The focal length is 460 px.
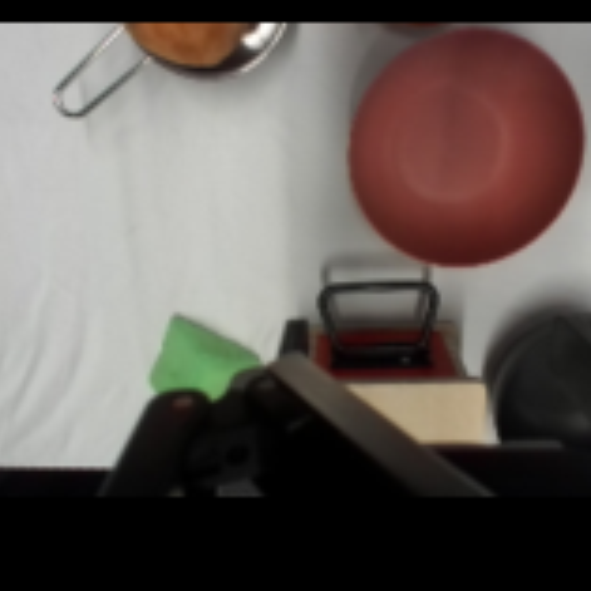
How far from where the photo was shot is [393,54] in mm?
360

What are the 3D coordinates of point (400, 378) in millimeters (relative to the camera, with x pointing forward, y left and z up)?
(357, -84, -65)

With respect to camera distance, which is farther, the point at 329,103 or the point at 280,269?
the point at 280,269

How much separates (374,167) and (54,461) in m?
0.477

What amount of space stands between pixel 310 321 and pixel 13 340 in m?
0.307

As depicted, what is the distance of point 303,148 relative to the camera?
1.302 feet

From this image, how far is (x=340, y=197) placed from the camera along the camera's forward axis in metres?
0.407

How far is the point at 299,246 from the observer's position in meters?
0.429

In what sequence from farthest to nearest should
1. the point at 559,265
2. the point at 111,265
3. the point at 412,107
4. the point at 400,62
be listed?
the point at 111,265 → the point at 559,265 → the point at 412,107 → the point at 400,62

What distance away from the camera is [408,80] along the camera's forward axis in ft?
1.129

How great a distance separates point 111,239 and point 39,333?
133 mm

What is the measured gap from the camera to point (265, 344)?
1.545ft

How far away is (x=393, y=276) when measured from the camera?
1.405 ft

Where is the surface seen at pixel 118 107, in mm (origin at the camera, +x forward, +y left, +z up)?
(405, 153, 165)

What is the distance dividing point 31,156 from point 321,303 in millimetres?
294

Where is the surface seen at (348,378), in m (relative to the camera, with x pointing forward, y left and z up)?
(0.366, -0.043, -0.066)

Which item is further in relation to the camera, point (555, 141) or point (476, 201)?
point (476, 201)

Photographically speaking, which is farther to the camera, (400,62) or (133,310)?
(133,310)

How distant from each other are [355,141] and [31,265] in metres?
0.338

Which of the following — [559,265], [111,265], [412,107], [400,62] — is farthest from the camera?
[111,265]

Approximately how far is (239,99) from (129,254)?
0.592 feet

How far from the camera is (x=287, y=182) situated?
1.342 ft

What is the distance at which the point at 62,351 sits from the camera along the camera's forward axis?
50.0 centimetres
